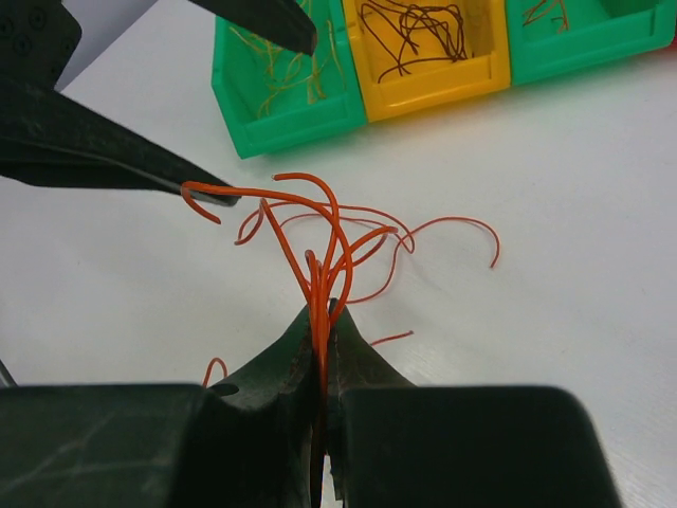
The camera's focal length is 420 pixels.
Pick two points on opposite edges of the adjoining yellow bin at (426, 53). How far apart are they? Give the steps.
Actual span ≈ 12.0 cm
Opposite edges: (355, 61), (508, 48)
Span in pixels = sqrt((508 - 355)^2 + (61 - 48)^2) = 154 px
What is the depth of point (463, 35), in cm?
38.9
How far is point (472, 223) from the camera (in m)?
0.323
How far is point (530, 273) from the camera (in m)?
0.295
